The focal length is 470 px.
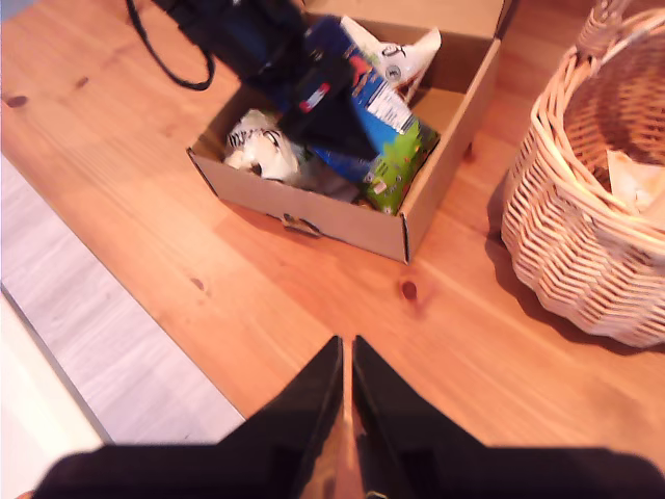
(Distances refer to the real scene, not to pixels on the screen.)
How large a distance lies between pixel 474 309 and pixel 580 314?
75 mm

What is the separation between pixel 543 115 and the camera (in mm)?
270

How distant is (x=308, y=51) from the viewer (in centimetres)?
29.3

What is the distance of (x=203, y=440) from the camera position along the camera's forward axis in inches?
12.99

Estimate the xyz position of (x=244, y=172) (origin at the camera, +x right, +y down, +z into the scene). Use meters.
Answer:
(-0.074, -0.062, 0.367)

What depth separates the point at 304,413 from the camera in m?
0.088

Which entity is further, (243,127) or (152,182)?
(152,182)

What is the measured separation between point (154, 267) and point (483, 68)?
32.5 cm

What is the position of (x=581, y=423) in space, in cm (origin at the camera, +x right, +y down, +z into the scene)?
(15.2, 10.8, 29.6)

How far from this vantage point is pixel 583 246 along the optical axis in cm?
25.4

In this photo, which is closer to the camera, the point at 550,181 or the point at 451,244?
the point at 550,181

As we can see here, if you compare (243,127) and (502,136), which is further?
(502,136)

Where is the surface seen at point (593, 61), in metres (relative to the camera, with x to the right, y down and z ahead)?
(0.157, -0.117, 0.291)

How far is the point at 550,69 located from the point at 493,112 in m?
0.079

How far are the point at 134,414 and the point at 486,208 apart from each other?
1.041ft

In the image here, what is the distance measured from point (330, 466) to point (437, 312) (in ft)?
0.853

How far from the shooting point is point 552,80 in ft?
0.947

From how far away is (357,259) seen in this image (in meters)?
0.385

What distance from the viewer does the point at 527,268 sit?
305 mm

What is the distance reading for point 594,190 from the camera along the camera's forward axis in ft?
0.784

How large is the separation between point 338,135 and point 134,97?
345mm

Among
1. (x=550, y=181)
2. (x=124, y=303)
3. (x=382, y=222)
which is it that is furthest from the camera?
(x=124, y=303)

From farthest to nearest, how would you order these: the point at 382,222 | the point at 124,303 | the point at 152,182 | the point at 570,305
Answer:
the point at 152,182, the point at 124,303, the point at 382,222, the point at 570,305
